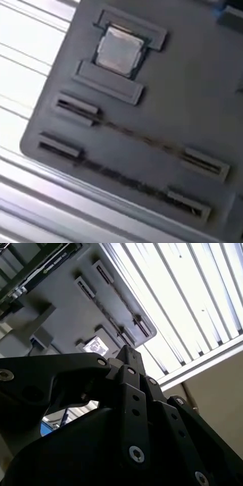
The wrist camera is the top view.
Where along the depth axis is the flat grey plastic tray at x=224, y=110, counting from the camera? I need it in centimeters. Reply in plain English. Around 36.1 cm.
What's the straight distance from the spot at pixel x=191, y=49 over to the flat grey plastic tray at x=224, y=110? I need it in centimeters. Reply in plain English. Best guess: 5.6 cm.
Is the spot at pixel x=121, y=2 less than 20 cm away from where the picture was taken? nope
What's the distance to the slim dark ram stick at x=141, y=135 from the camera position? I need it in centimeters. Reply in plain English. 36.1 cm or so.
